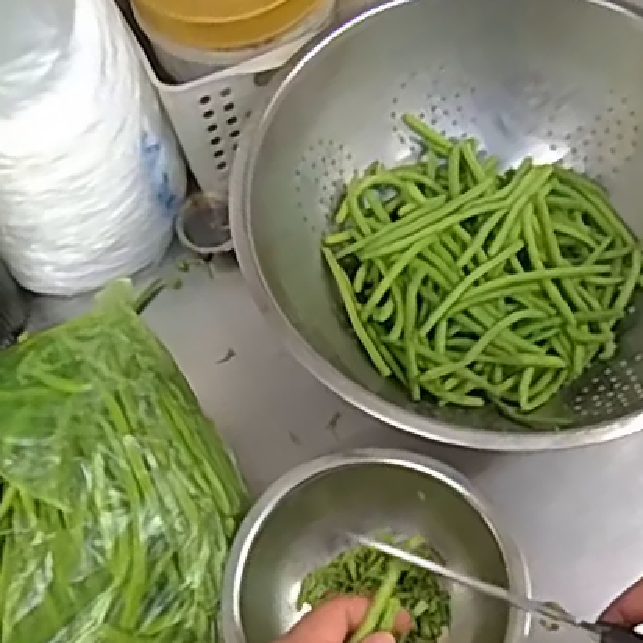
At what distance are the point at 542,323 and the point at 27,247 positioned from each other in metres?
0.363

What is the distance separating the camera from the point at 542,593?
56.8 centimetres

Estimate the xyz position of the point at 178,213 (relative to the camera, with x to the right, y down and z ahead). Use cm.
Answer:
(-11.0, -8.4, 68.8)

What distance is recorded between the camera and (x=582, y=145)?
2.151 ft

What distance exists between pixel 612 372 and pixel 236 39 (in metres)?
0.336

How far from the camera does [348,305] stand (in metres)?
0.618

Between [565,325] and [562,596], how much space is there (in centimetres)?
18.2

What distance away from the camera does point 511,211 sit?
0.613 meters

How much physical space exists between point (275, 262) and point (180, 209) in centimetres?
15.5

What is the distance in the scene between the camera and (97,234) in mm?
623

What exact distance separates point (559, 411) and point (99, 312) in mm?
315

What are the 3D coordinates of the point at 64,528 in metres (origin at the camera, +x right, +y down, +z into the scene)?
(-0.148, 0.120, 0.504)

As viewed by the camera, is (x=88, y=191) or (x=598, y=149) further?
(x=598, y=149)

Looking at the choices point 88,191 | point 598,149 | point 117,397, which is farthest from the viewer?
point 598,149

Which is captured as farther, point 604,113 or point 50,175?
point 604,113

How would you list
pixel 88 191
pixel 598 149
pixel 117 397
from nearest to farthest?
pixel 117 397 → pixel 88 191 → pixel 598 149

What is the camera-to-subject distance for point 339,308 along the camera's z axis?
61.7cm

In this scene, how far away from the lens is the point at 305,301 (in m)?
0.584

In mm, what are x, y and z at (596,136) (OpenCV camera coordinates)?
(204, -136, 646)

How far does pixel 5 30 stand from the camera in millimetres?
453

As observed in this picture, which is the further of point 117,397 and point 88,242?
point 88,242

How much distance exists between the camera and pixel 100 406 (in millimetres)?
518

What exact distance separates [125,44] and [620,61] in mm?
334
